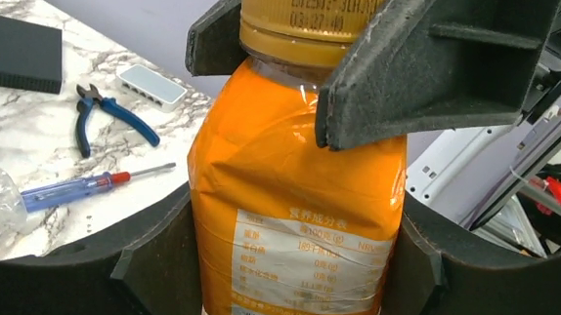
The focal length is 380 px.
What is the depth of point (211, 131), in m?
0.090
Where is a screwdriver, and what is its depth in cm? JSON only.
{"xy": [46, 197], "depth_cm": 41.5}
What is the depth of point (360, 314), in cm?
9.8
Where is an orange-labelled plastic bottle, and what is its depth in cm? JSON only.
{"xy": [298, 219], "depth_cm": 8.7}
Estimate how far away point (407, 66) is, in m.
0.090
